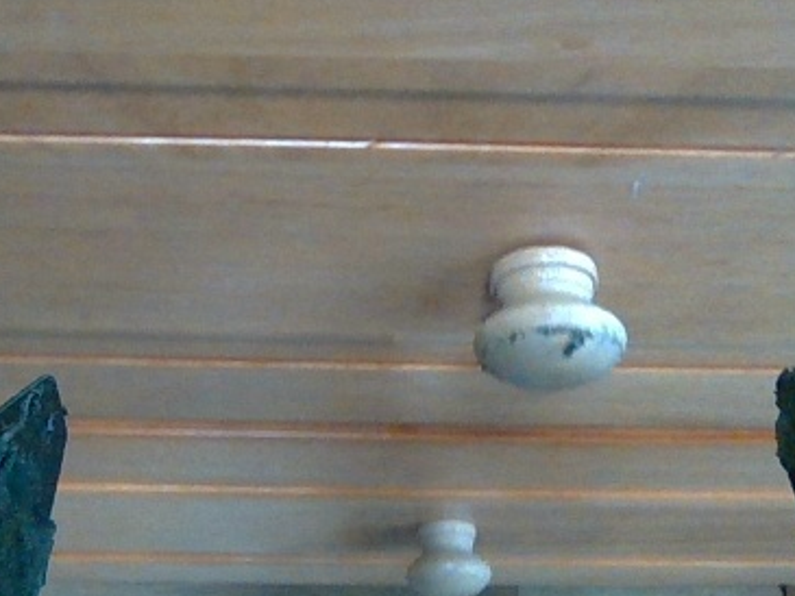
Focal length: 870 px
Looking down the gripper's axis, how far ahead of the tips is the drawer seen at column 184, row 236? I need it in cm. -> 4.6
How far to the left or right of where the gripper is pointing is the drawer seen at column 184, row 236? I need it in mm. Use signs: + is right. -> -33
